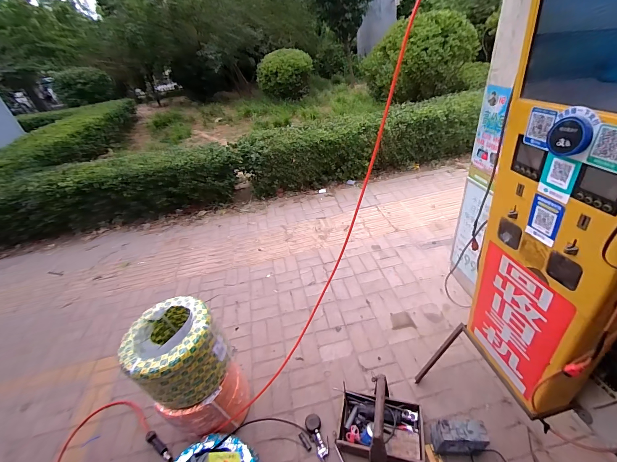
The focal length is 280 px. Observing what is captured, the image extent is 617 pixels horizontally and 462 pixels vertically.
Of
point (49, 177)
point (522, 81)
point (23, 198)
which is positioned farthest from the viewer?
point (49, 177)

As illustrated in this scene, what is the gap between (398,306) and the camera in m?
1.793

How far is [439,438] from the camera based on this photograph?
3.504 feet

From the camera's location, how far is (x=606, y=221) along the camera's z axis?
1.825 ft

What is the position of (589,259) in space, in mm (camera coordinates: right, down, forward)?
(627, 63, 615)

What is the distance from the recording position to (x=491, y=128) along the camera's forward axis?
3.524 feet

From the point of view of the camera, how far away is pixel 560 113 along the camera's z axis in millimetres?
587

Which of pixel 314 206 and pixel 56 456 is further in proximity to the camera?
pixel 314 206

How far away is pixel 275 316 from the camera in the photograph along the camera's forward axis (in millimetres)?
1769

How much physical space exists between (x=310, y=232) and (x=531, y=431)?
1862 millimetres

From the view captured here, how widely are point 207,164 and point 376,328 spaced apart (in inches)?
80.94

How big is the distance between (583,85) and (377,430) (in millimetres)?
1163

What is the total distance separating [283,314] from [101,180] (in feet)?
6.427

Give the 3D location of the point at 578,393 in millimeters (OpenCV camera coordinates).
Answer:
(873, 526, 893)

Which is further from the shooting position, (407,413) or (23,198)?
(23,198)

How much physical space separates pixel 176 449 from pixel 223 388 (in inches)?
15.83

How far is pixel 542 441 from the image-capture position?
114.7cm

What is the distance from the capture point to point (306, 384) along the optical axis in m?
1.420

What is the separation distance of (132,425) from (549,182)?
1.811 meters

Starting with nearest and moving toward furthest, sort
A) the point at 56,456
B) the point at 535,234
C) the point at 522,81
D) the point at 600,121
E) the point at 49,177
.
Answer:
the point at 600,121
the point at 522,81
the point at 535,234
the point at 56,456
the point at 49,177

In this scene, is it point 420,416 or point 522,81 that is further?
point 420,416

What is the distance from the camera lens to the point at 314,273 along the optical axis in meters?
2.052

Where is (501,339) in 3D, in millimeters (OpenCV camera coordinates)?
(699, 393, 998)
